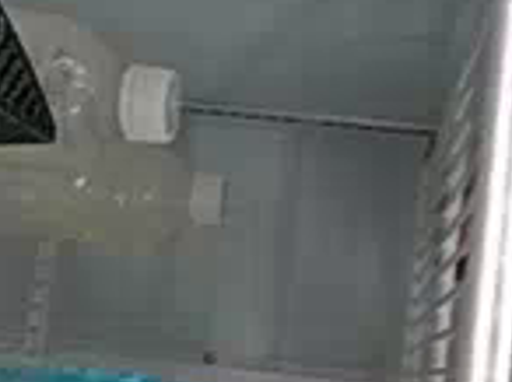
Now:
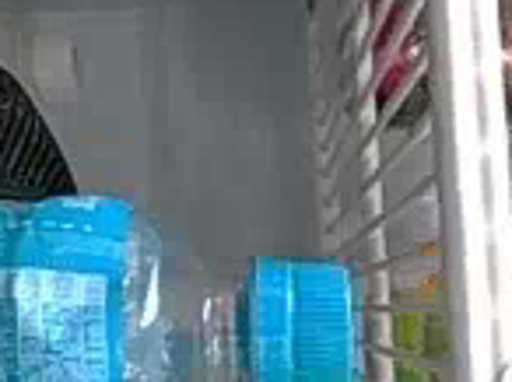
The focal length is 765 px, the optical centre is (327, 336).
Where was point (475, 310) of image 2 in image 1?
out of view
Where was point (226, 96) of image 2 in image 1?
[343, 220]
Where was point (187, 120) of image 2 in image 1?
[307, 236]
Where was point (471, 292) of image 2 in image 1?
out of view
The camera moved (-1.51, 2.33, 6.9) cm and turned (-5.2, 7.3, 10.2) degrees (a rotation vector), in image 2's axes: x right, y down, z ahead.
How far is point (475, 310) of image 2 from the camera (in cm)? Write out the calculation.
Same point in image 1: out of view, so can't triangulate
Depth ≈ 16.5 cm
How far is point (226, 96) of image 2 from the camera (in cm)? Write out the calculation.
Same point in image 1: (343, 220)
Lens distortion: small
With the camera's turn undone = (343, 220) rotated by (5.2, -7.3, -10.2) degrees = (217, 155)
Parallax in y = 155 − 96 = 59 px
Pixels from centre = 155 − 336 = -181 px
Depth = (focal length × move down − pixels from centre × move ahead) / parallax = (765 × 2.33 − (-181) × 6.9) / 59 = (1782.45 − (-1248.9)) / 59 = 3031.35 / 59 = 51.4 cm
